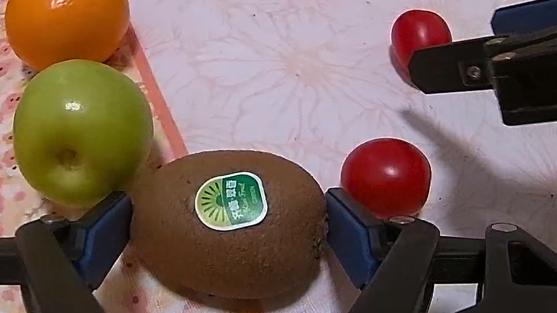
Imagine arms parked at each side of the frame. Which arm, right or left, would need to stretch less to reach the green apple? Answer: left
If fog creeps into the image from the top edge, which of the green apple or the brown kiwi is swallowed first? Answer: the green apple
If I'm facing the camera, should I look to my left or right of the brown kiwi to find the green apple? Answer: right
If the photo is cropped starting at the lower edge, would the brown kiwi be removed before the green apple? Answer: yes
